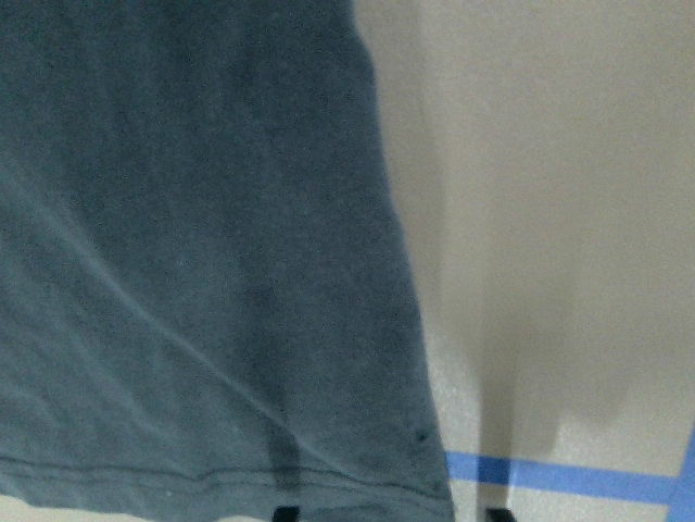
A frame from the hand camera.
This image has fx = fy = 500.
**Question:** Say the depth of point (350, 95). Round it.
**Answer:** Seen from the camera, point (350, 95) lies at a depth of 11cm.

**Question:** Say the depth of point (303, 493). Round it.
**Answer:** Seen from the camera, point (303, 493) lies at a depth of 16cm.

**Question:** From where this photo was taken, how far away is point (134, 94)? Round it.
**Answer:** The picture puts point (134, 94) at a depth of 12cm.

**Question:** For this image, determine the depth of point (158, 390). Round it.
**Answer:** The picture puts point (158, 390) at a depth of 16cm.

